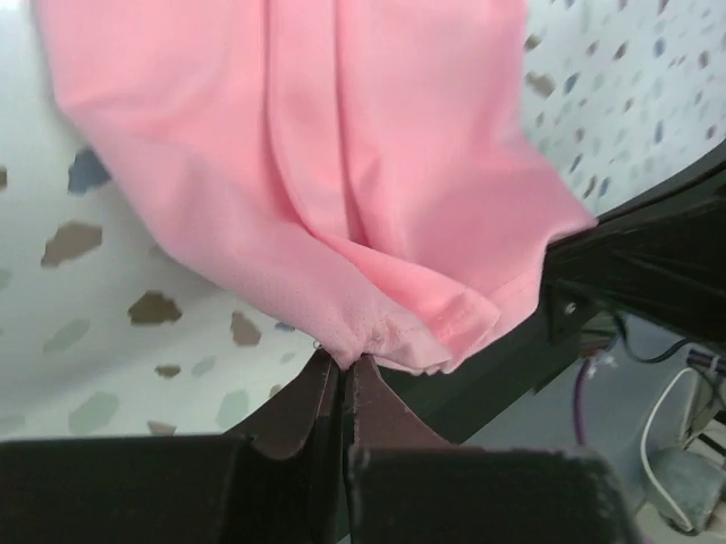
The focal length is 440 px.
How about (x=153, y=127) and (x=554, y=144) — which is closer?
(x=153, y=127)

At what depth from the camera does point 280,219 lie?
0.172 metres

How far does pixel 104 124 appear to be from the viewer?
14.1 centimetres

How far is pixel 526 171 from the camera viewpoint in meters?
0.218

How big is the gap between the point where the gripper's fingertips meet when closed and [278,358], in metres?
0.079

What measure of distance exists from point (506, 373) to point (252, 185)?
0.252 m

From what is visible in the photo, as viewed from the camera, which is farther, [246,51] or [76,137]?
[246,51]

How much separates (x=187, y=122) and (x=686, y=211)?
0.607ft

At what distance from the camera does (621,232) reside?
17.9 centimetres

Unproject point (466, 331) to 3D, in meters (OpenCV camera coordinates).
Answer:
(0.036, 0.021, 0.167)

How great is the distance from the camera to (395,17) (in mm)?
197

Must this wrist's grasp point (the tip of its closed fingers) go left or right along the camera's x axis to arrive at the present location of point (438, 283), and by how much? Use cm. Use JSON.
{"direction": "right", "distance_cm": 3.3}

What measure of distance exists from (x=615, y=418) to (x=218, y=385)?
19.37 inches

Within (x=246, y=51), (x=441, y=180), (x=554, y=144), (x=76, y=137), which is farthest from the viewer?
(x=554, y=144)

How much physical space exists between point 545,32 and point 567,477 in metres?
0.294

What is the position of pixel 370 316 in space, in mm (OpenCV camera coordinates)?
(0, 12, 129)

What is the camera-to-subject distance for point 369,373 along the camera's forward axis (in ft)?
0.356

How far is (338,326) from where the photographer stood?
0.407 ft

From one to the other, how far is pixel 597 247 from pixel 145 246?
182mm

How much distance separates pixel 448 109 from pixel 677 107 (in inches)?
11.82

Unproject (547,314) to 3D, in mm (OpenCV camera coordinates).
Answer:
(139, 31, 346)

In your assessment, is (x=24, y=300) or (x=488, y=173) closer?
(x=24, y=300)

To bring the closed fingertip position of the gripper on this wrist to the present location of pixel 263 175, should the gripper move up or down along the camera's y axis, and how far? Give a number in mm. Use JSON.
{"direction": "up", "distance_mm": 63}

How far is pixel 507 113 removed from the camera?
0.764 feet

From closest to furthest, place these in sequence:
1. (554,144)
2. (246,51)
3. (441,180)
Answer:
(246,51) < (441,180) < (554,144)

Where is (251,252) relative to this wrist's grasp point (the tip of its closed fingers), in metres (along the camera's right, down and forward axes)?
(-0.033, -0.033, 0.006)

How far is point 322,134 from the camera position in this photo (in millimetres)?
185
